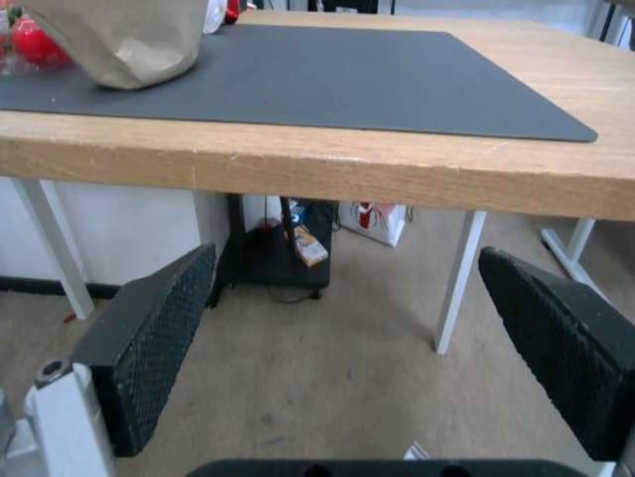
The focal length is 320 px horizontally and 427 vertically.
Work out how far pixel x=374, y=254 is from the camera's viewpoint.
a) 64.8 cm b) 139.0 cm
b

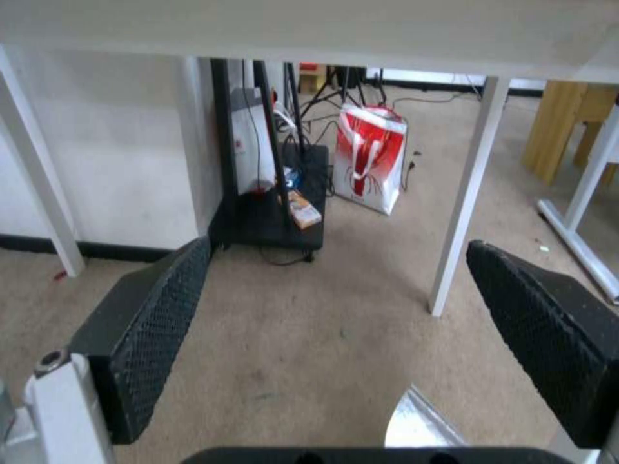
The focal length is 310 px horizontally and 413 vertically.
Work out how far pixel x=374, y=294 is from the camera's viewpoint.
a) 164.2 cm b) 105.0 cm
b

